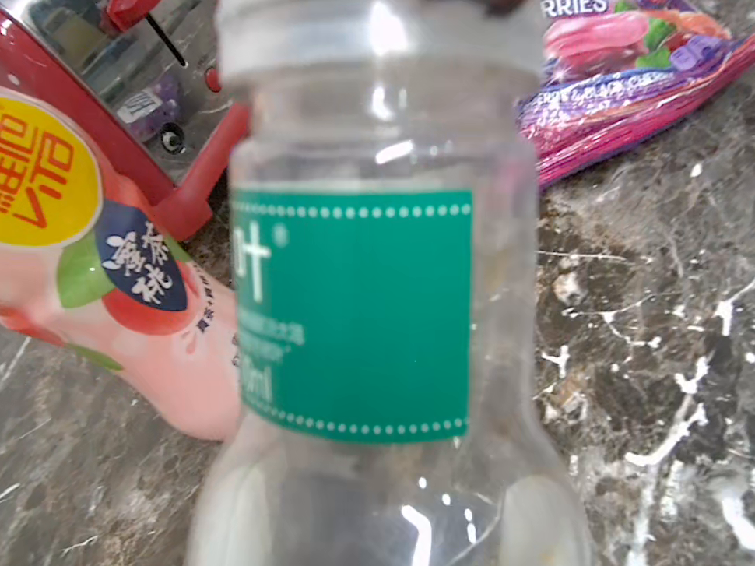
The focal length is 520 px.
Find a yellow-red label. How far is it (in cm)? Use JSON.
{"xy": [26, 233], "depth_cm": 16.2}
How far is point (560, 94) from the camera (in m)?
0.248
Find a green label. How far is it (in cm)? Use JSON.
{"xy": [358, 307], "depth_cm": 5.7}
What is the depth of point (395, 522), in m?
0.062
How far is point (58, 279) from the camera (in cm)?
17.3
